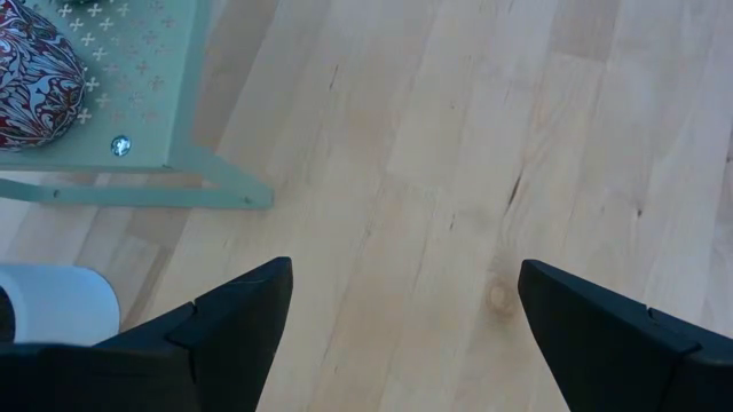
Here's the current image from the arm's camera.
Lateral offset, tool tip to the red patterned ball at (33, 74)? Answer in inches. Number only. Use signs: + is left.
5.5
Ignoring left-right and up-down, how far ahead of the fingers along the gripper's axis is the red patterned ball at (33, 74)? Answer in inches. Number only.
2.1
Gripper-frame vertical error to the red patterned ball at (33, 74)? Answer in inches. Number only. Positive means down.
-2.2
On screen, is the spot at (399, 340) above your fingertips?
no
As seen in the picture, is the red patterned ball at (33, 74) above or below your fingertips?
above
